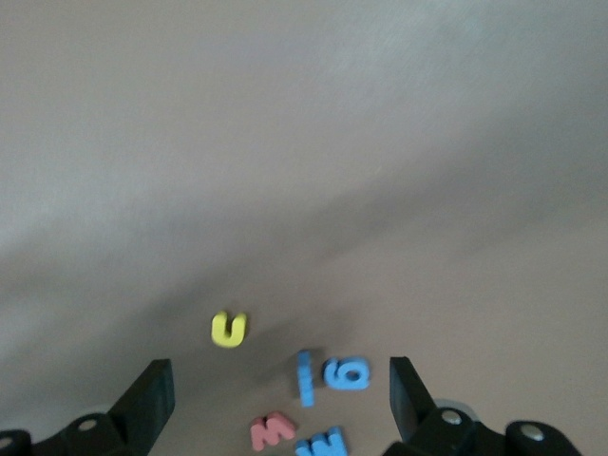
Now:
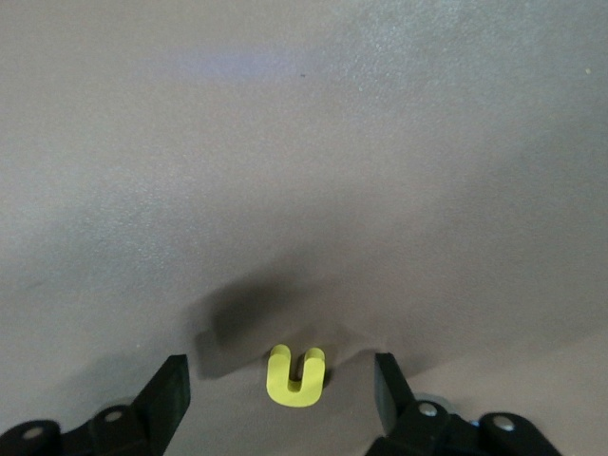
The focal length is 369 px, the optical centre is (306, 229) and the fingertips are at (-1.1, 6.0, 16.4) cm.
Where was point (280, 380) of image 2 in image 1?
[220, 332]
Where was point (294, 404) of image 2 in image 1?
[228, 345]
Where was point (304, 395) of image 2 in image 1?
[233, 339]
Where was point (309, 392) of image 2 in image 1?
[236, 337]
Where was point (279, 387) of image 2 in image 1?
[219, 336]
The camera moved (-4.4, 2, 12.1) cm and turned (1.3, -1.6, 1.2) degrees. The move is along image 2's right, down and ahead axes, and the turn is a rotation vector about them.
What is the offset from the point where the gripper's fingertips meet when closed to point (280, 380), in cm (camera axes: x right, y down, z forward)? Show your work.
Match in image 1: (220, 332)
Lens distortion: small
Without the rotation = (220, 332) rotated by (-1.3, 1.6, -1.2) degrees = (233, 342)
Shift in x = 233 - 280 = -47 px
Pixels from centre = 233 - 306 = -73 px
Depth = (focal length × move right - pixels from centre × move ahead) / shift = (369 × (-4.4) - (-73) × 12.1) / (-47) = (-1623.6 - (-883.3)) / (-47) = -740.3 / (-47) = 15.8 cm
Right of the camera = (x - centre x) × depth / focal length = (280 - 306) × 15.8 / 369 = -1.1 cm
Down from the camera = (y - centre y) × depth / focal length = (380 - 229) × 15.8 / 369 = 6.5 cm
From the fingertips = (right, down, depth) - fingertips = (-1.1, 6.5, 15.8) - (-1.1, 6.0, 16.4) = (0.0, 0.5, -0.6) cm
Between the fingers? yes
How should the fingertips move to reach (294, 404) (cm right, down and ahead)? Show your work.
Match in image 1: (228, 345)
Lens distortion: small
Without the rotation = (228, 345) rotated by (-1.3, 1.6, -1.2) degrees = (241, 355)
Shift in x = 241 - 294 = -53 px
Pixels from centre = 241 - 306 = -65 px
Depth = (focal length × move right - pixels from centre × move ahead) / shift = (369 × (-4.4) - (-65) × 12.1) / (-53) = (-1623.6 - (-786.5)) / (-53) = -837.1 / (-53) = 15.8 cm
Right of the camera = (x - centre x) × depth / focal length = (294 - 306) × 15.8 / 369 = -0.5 cm
Down from the camera = (y - centre y) × depth / focal length = (404 - 229) × 15.8 / 369 = 7.5 cm
From the fingertips = (right, down, depth) - fingertips = (-0.5, 7.5, 15.8) - (-1.1, 6.0, 16.4) = (0.6, 1.5, -0.6) cm
Between the fingers? maybe
